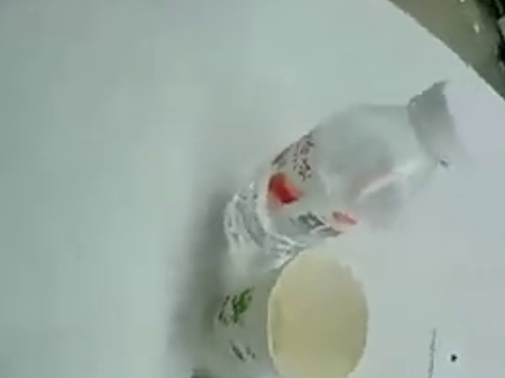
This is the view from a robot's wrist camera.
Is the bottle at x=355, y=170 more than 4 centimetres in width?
yes
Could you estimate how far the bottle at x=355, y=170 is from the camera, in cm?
16.9
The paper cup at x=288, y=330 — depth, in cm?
18.7
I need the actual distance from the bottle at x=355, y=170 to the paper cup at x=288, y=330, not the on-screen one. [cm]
8.1
